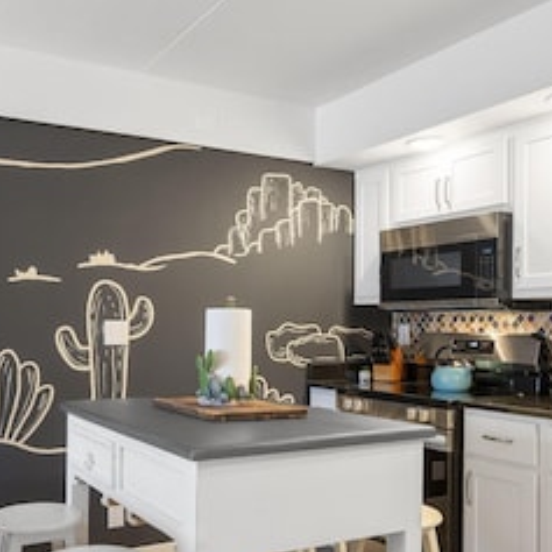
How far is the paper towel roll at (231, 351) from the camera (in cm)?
222.9
